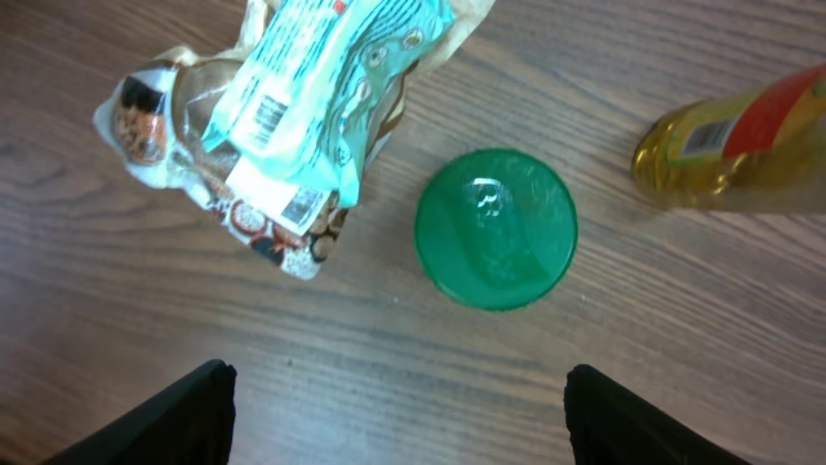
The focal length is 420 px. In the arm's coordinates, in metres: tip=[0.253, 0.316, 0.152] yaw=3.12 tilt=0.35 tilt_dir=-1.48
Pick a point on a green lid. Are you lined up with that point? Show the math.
Green lid: at (497, 212)
Where the gripper would land: (421, 267)
Error right in the image: about 0.030 m
Error up in the image: about 0.038 m
Image right, in the arm's axes = (cos(yaw), sin(yaw)) = (cos(3.12), sin(3.12)) = (-1.000, 0.022)
Image up, in the arm's axes = (-sin(yaw), cos(yaw)) = (-0.022, -1.000)
Move = error right * image right + error up * image up = 0.030 * (-1.000, 0.022) + 0.038 * (-0.022, -1.000) = (-0.031, -0.037) m
New position = tip + move = (0.253, 0.316) + (-0.031, -0.037) = (0.222, 0.279) m
Distance to move = sqrt((-0.031)^2 + (-0.037)^2) = 0.048 m
Lined up (within 0.02 m)? 0.048 >= 0.02, so no
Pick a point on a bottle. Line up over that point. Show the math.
Bottle: at (729, 155)
Where the gripper would land: (421, 267)
Error right in the image: about 0.121 m
Error up in the image: about 0.061 m
Image right, in the arm's axes = (cos(yaw), sin(yaw)) = (cos(3.12), sin(3.12)) = (-1.000, 0.022)
Image up, in the arm's axes = (-sin(yaw), cos(yaw)) = (-0.022, -1.000)
Move = error right * image right + error up * image up = 0.121 * (-1.000, 0.022) + 0.061 * (-0.022, -1.000) = (-0.122, -0.058) m
New position = tip + move = (0.253, 0.316) + (-0.122, -0.058) = (0.131, 0.258) m
Distance to move = sqrt((-0.122)^2 + (-0.058)^2) = 0.135 m
Lined up to begin with (within 0.02 m)? 0.135 >= 0.02, so no
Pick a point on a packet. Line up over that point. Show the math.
Packet: at (279, 208)
Where the gripper would land: (421, 267)
Error right in the image: about -0.076 m
Error up in the image: about 0.036 m
Image right, in the arm's axes = (cos(yaw), sin(yaw)) = (cos(3.12), sin(3.12)) = (-1.000, 0.022)
Image up, in the arm's axes = (-sin(yaw), cos(yaw)) = (-0.022, -1.000)
Move = error right * image right + error up * image up = -0.076 * (-1.000, 0.022) + 0.036 * (-0.022, -1.000) = (0.075, -0.038) m
New position = tip + move = (0.253, 0.316) + (0.075, -0.038) = (0.328, 0.278) m
Distance to move = sqrt(0.075^2 + (-0.038)^2) = 0.084 m
Lined up to begin with (within 0.02 m)? 0.084 >= 0.02, so no
